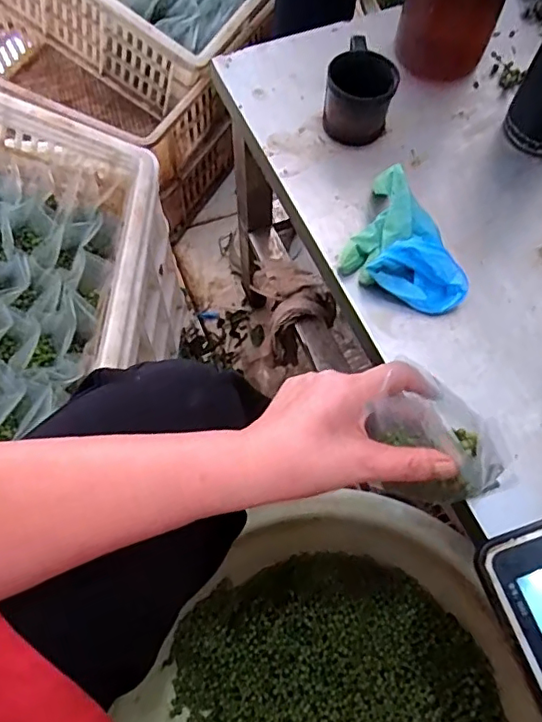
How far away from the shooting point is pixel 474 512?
39.2cm

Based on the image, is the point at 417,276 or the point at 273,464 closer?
the point at 273,464

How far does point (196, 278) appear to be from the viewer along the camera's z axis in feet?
3.322

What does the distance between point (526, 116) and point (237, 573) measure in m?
0.520

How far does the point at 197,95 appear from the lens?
34.37 inches

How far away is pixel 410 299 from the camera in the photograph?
45.0cm

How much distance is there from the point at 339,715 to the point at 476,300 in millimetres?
382

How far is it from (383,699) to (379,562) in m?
0.116

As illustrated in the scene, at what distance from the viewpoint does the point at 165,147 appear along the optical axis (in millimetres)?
845

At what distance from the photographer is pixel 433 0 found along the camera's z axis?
1.737ft

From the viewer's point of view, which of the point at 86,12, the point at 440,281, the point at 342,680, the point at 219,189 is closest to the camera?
the point at 440,281

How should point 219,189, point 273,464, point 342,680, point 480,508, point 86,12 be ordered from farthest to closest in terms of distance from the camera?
point 219,189 → point 86,12 → point 342,680 → point 480,508 → point 273,464

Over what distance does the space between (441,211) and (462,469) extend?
0.263 m

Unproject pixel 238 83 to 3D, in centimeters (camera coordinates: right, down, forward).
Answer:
(-3.3, -28.3, 58.1)

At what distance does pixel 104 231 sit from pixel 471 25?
45.9cm

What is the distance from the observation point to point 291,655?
0.532 m

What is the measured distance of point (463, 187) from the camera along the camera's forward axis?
531mm

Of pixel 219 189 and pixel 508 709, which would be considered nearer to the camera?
pixel 508 709

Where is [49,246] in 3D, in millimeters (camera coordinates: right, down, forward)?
(-240, -124, 619)

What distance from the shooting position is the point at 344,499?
1.636 ft

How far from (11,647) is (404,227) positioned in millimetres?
397

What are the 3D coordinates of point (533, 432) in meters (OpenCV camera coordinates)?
(0.192, 0.052, 0.418)

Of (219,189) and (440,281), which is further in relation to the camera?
(219,189)
